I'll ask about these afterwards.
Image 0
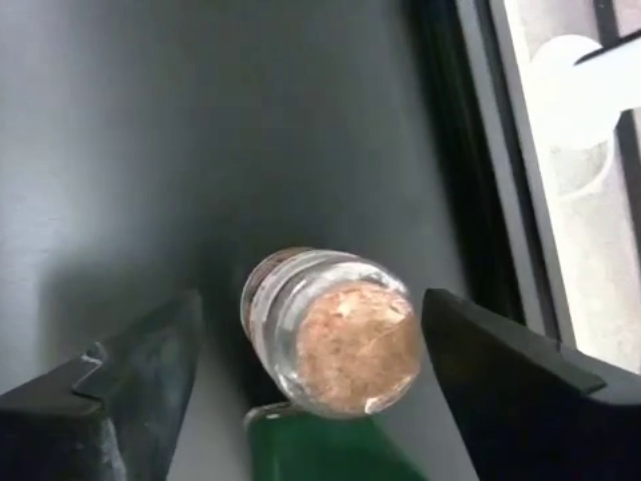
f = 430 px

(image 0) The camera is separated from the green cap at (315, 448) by 129 mm.
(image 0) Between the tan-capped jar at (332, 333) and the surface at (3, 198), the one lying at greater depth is the surface at (3, 198).
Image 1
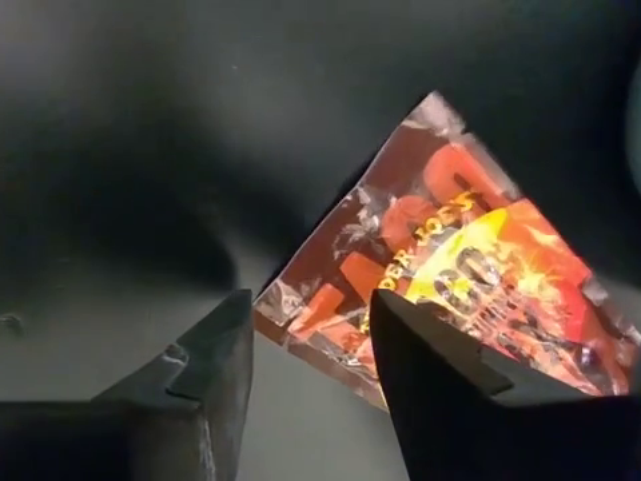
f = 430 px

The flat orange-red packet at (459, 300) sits 145 mm from the camera.
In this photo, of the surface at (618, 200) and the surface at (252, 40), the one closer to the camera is the surface at (252, 40).
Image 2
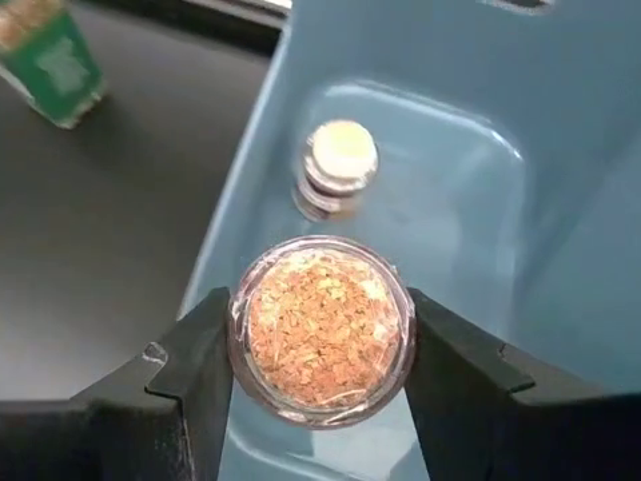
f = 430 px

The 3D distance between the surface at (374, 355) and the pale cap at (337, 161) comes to 152 mm.
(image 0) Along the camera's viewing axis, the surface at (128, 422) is 61 mm out.
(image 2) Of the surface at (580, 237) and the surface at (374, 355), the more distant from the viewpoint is the surface at (580, 237).
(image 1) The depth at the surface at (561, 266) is 157 mm.
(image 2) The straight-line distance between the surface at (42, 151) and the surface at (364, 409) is 276 mm.
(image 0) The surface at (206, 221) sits 148 mm from the camera.
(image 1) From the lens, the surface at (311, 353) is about 139 mm away.
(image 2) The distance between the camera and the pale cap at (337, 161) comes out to 223 mm.
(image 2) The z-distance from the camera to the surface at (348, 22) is 230 mm.
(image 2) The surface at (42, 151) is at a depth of 264 mm.
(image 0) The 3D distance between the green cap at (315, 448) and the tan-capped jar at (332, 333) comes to 49 mm.
